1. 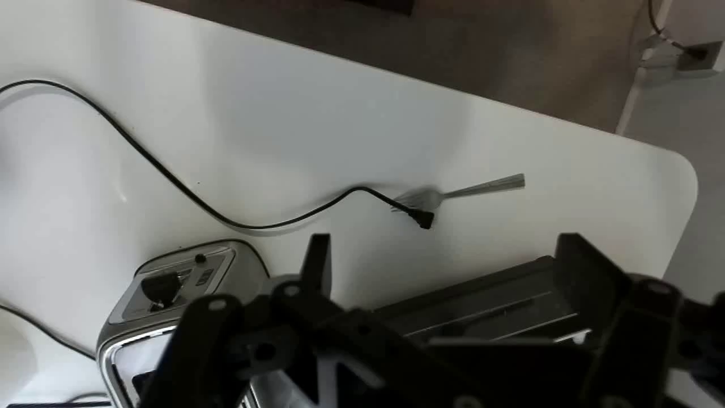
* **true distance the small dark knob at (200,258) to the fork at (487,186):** 16.2 inches
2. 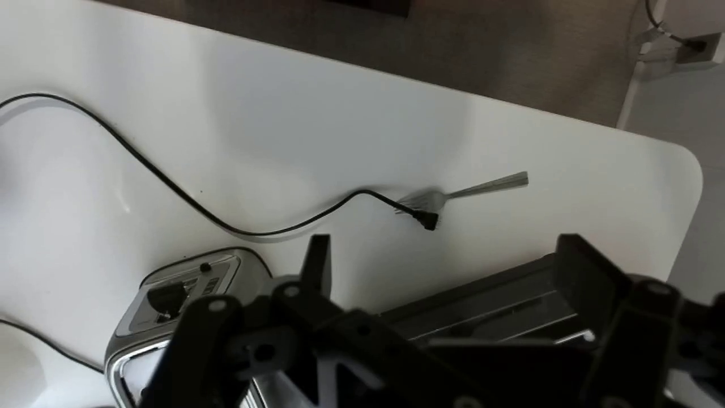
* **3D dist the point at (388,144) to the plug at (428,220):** 4.8 inches
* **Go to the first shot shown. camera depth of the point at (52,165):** 21.2 inches
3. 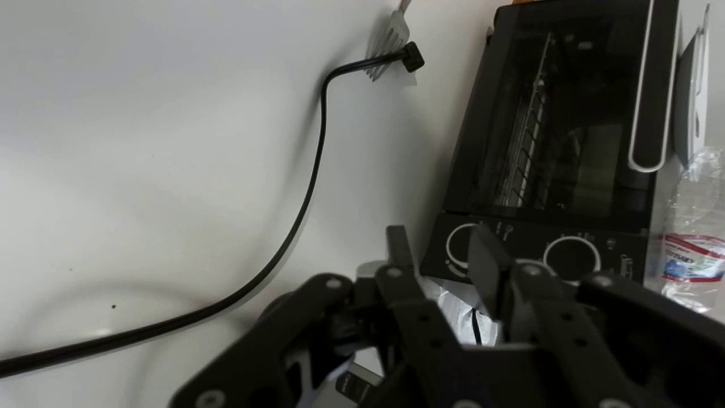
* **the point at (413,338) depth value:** 3.6 inches
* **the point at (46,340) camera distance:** 7.9 inches
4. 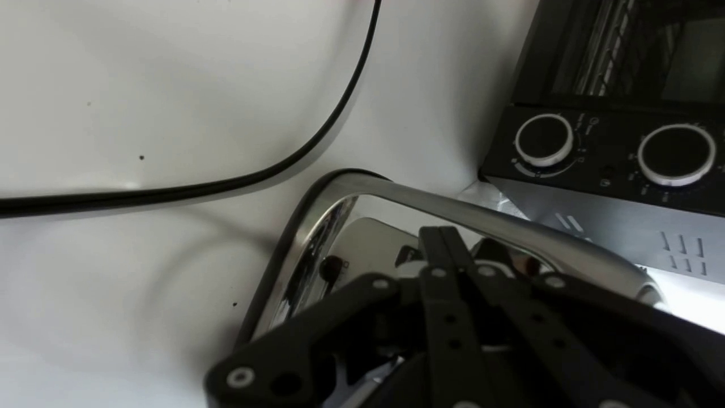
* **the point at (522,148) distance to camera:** 13.4 inches
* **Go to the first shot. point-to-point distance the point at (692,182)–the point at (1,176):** 38.9 inches
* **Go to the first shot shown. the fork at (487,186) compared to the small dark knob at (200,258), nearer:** the small dark knob
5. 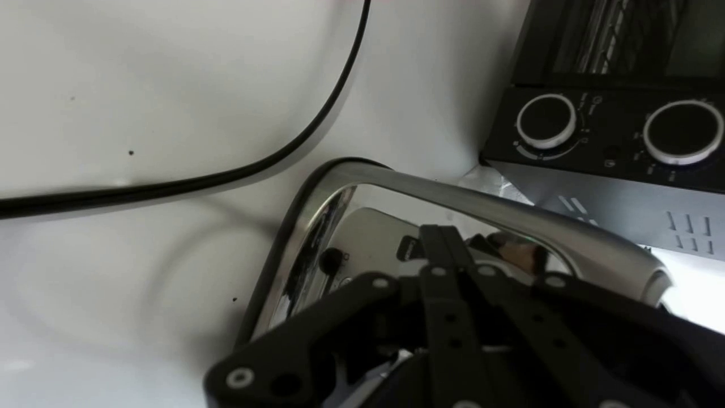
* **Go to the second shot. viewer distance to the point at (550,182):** 24.5 inches
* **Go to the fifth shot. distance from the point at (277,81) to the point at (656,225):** 13.8 inches
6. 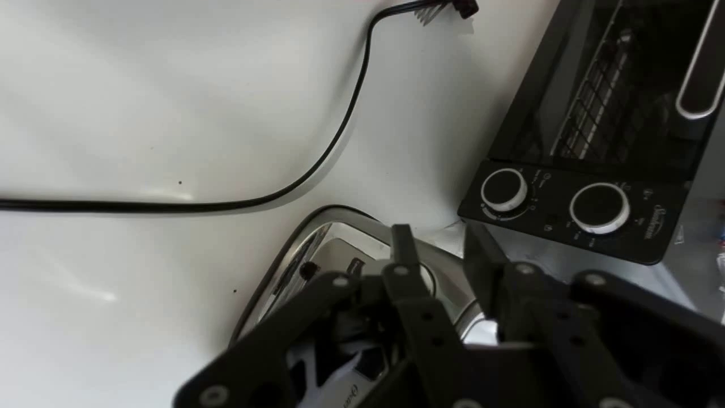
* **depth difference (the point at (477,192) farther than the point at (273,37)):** 4.2 inches
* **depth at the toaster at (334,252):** 11.1 inches
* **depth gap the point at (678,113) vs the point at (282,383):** 9.7 inches
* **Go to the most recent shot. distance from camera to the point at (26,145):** 9.7 inches
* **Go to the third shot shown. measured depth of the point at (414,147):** 16.9 inches
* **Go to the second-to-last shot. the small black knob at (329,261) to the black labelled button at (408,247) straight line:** 1.5 inches
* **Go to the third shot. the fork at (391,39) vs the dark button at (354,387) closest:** the dark button
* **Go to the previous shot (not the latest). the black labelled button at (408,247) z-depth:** 7.4 inches
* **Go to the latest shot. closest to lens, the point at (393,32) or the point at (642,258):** the point at (642,258)
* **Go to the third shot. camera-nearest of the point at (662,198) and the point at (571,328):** the point at (571,328)
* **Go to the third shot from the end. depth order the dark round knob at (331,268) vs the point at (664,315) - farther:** the dark round knob at (331,268)
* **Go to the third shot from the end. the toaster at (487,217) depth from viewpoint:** 7.3 inches
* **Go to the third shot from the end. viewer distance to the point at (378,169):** 11.9 inches
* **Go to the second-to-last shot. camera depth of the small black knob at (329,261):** 7.9 inches
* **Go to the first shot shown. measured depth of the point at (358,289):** 24.9 inches
